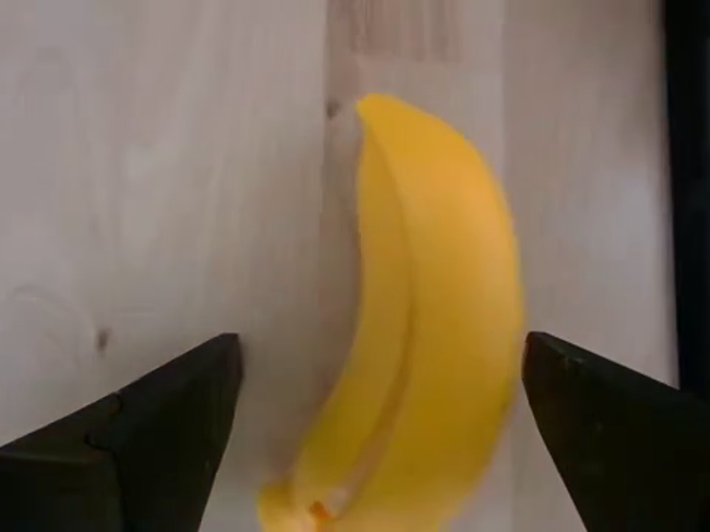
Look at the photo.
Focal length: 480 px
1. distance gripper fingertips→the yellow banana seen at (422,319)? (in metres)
0.026
